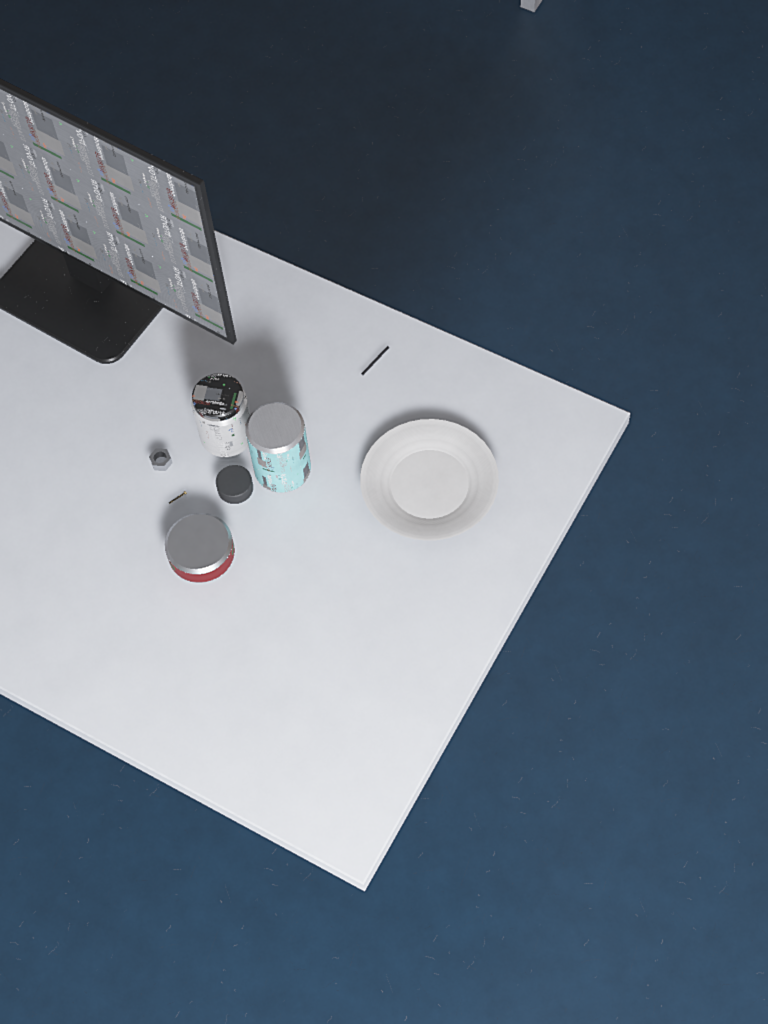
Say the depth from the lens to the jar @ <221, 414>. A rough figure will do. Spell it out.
two hundred thirteen centimetres
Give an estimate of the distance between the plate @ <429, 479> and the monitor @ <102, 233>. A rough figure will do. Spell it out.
fifty-two centimetres
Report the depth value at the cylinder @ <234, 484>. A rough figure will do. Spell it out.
two hundred seventeen centimetres
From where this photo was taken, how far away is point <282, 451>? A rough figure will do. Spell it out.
two hundred ten centimetres
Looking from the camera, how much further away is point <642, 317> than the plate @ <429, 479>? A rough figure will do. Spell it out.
one hundred twenty-three centimetres
